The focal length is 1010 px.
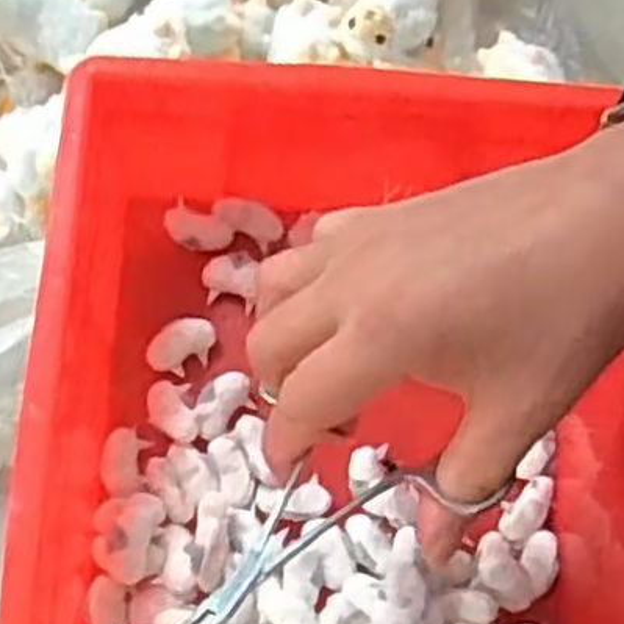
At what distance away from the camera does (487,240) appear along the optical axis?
30.2 centimetres

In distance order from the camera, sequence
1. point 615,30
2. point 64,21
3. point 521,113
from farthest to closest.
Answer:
point 615,30 → point 64,21 → point 521,113

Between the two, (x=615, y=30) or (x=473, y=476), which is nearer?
(x=473, y=476)

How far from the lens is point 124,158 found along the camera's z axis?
0.46m

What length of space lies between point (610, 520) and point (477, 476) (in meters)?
0.17

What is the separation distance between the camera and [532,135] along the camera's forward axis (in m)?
0.46

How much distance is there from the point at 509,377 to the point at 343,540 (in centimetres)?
16.8

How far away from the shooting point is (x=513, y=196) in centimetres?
31.9

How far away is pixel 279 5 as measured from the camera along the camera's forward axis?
97.4 centimetres

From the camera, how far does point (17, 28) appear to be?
2.708 ft

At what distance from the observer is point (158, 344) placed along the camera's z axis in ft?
1.55

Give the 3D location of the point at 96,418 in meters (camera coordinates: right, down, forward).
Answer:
(-0.099, 0.049, 0.457)

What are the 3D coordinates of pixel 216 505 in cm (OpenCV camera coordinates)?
(-4.2, 8.5, 43.6)

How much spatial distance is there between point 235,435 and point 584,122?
0.662 ft

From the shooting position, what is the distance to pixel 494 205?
1.037 feet

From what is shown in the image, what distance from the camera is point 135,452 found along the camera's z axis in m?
0.46

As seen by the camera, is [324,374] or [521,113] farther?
[521,113]

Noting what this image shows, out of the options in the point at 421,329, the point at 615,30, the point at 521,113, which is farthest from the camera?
the point at 615,30

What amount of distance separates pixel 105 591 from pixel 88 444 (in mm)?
68

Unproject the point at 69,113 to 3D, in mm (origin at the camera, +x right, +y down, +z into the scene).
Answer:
(-100, -81, 426)

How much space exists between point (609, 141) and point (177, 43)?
58.3 cm

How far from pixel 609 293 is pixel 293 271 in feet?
0.34

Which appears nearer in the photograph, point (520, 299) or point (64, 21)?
point (520, 299)
